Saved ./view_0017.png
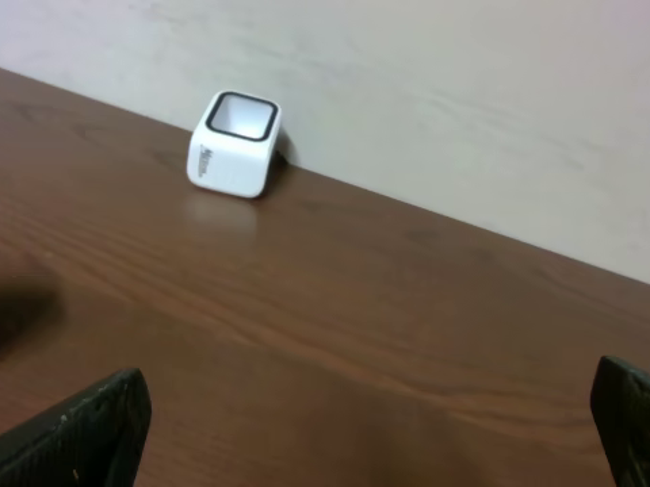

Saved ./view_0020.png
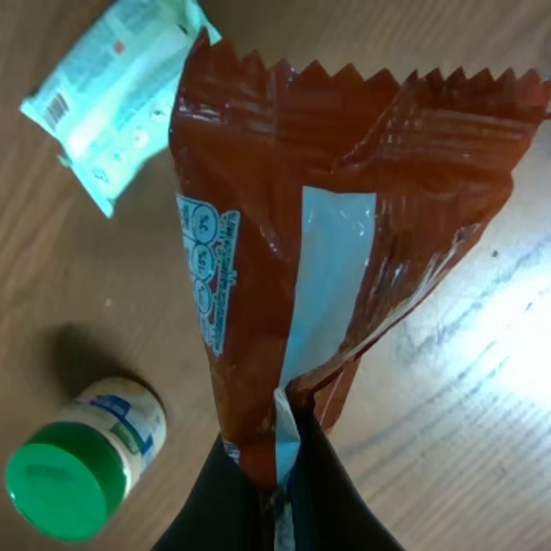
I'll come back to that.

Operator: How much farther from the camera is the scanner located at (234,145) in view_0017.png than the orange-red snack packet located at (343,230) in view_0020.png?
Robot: 40.9 centimetres.
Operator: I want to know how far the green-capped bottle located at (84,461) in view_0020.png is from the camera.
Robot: 27.3 centimetres.
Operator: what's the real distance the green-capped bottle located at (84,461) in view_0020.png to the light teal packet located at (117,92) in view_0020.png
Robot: 20.4 centimetres.
